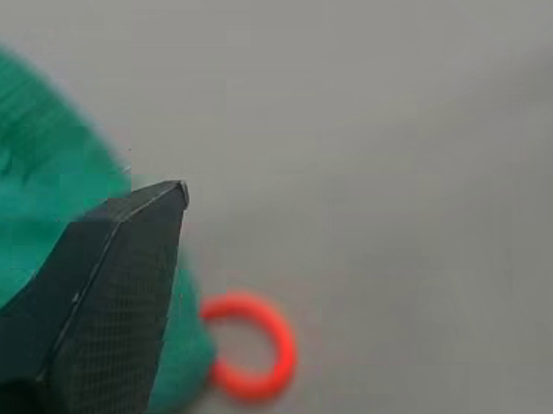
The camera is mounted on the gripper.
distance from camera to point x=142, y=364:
8.1 centimetres
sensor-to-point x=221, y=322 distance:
18.6 centimetres
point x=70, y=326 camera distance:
6.3 centimetres
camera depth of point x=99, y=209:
8.6 centimetres
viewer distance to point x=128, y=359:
7.7 centimetres
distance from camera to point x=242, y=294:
19.0 centimetres
